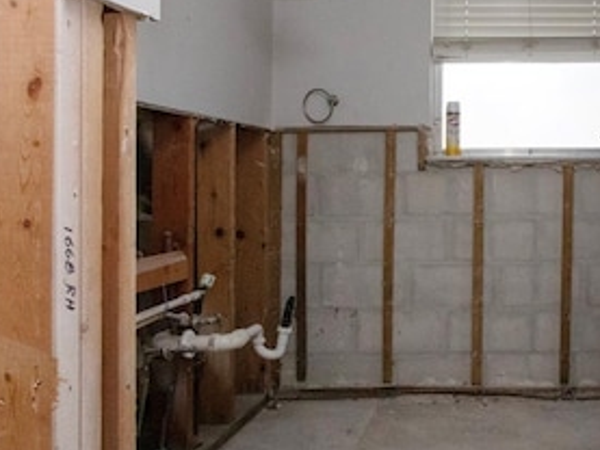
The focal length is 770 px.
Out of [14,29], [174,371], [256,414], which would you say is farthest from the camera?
[256,414]

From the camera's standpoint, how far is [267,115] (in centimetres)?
440

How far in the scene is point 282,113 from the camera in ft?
14.6

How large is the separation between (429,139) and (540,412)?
1.61 metres

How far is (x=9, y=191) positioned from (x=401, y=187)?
3416mm

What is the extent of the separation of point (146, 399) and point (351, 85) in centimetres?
212

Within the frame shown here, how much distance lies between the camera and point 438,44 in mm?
4337

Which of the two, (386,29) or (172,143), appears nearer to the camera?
(172,143)

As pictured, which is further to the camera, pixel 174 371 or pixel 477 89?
pixel 477 89

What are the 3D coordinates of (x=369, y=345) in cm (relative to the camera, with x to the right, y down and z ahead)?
(40, 69, 433)

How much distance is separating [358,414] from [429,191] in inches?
50.5

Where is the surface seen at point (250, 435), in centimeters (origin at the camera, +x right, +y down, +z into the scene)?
(-23, 100, 364)

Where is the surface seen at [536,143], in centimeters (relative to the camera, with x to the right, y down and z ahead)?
(134, -46, 424)

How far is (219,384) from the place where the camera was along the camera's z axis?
12.2 feet

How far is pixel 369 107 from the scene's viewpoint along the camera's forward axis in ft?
14.3

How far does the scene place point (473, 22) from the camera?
4.31 meters

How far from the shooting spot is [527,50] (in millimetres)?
4242

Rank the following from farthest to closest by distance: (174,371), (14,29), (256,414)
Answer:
(256,414) → (174,371) → (14,29)

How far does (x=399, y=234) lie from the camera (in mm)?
4284

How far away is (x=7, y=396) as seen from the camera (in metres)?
0.99

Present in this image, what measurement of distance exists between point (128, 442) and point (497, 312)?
11.0ft

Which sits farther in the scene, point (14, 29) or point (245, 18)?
point (245, 18)

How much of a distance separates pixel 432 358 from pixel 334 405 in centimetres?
62
